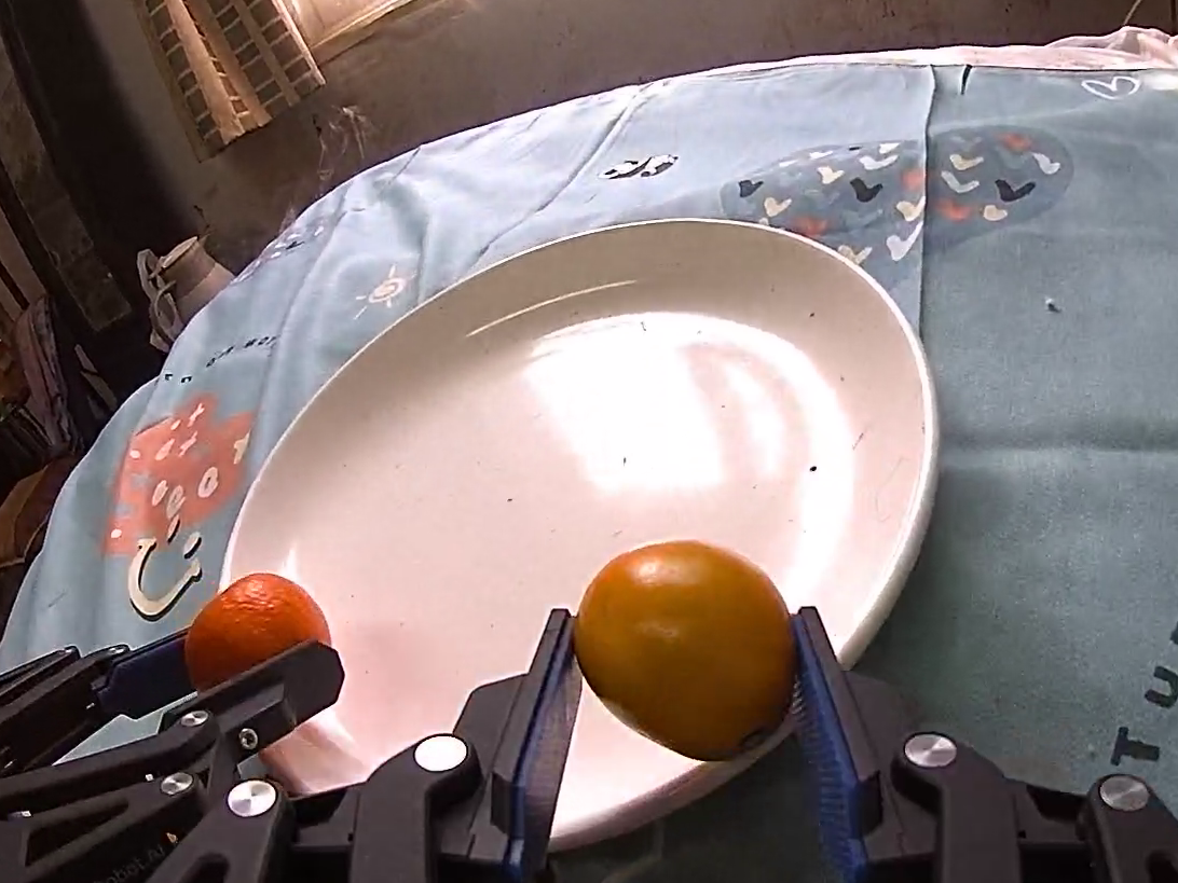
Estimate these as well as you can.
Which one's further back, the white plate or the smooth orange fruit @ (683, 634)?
white plate
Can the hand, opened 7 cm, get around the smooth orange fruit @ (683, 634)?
yes
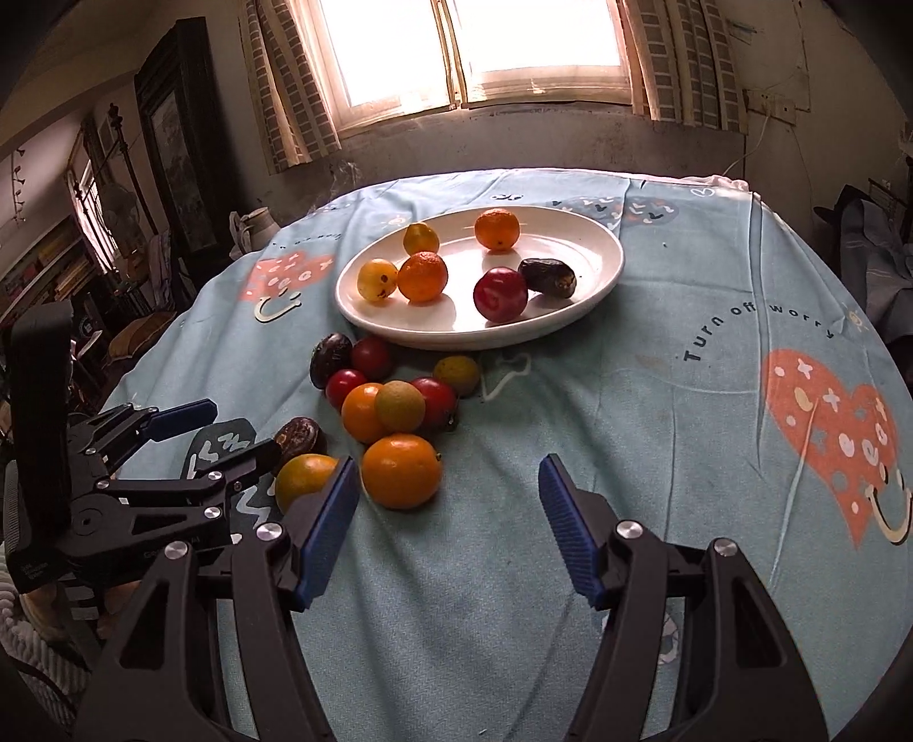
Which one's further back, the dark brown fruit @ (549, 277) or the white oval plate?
white oval plate
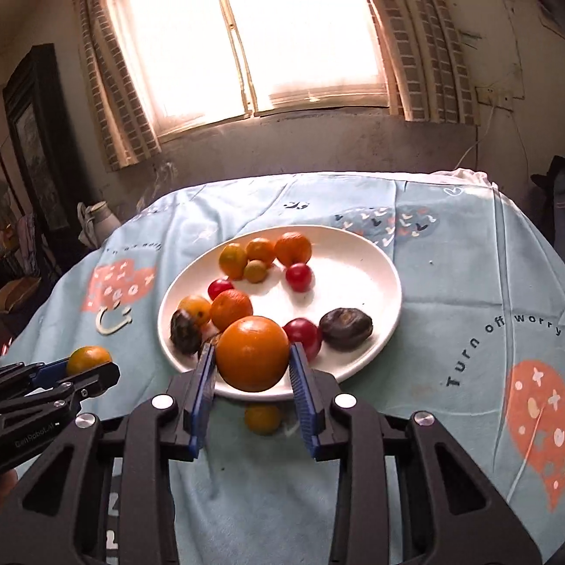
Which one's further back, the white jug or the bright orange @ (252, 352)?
white jug
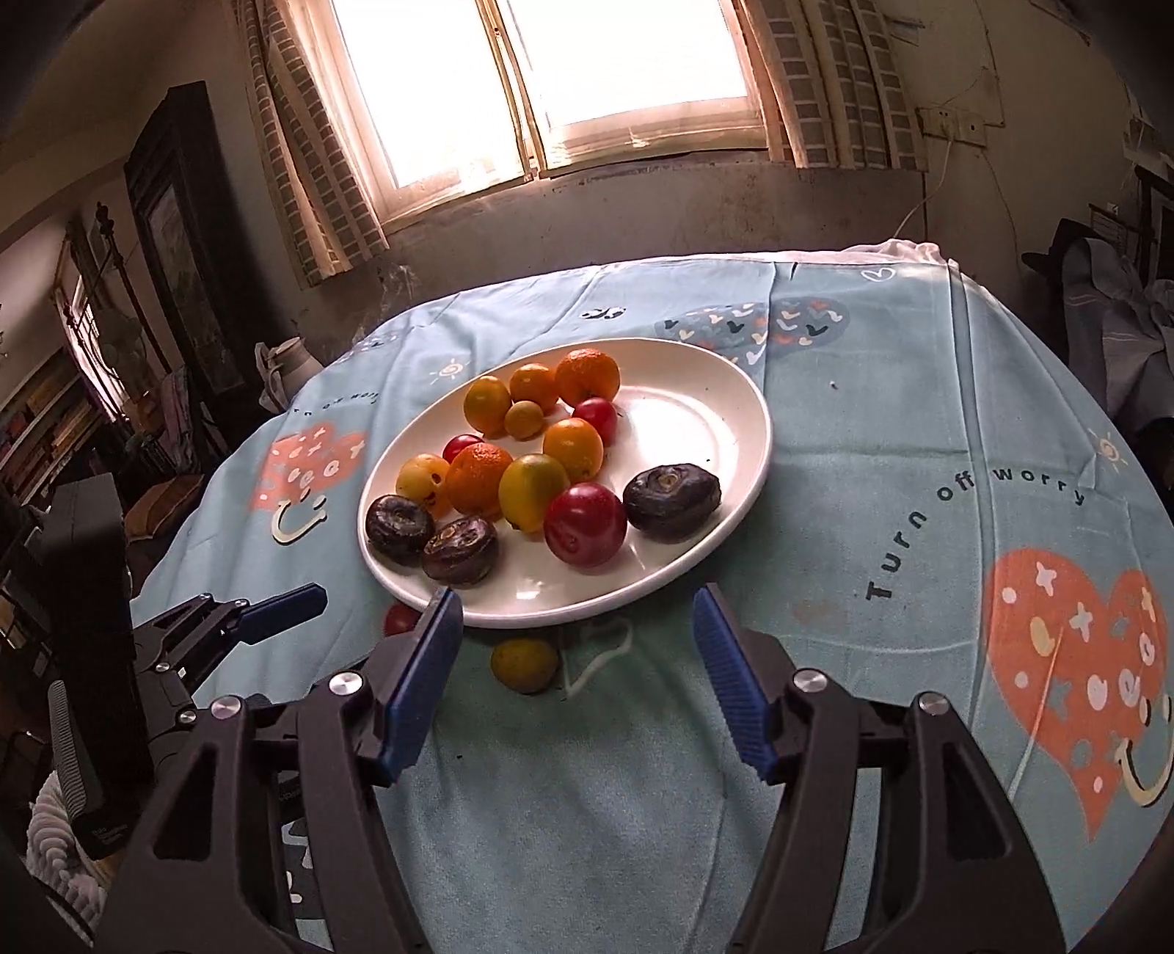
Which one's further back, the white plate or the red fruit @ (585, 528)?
white plate
